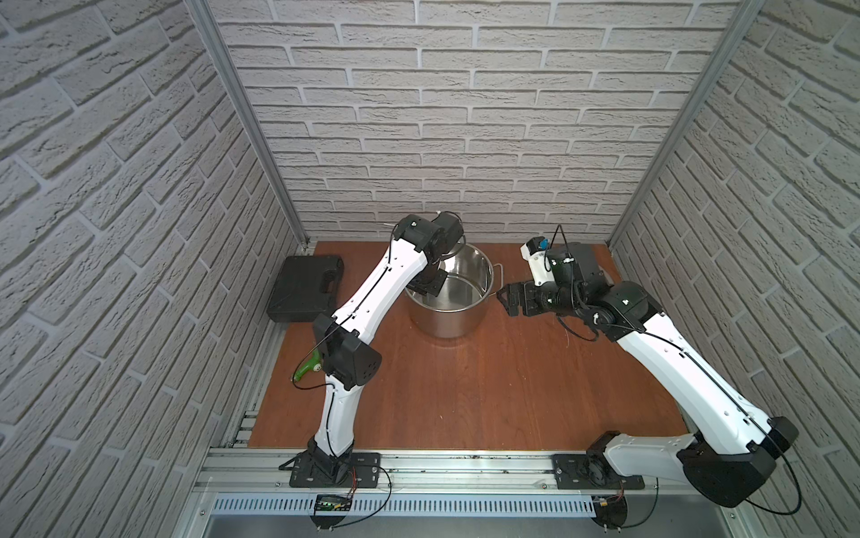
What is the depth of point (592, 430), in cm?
82.0
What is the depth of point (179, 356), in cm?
68.0
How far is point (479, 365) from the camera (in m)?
0.926
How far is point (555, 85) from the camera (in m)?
0.845
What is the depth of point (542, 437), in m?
0.808
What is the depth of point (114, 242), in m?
0.537
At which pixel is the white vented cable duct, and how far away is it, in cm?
(220, 506), 71.1 cm
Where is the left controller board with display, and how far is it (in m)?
(323, 501), 0.735 m
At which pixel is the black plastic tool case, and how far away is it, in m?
(306, 290), 1.012 m
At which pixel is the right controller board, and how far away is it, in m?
(611, 510), 0.711 m
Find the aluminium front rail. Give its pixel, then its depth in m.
(403, 472), 0.770 m
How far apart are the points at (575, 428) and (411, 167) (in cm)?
87.8
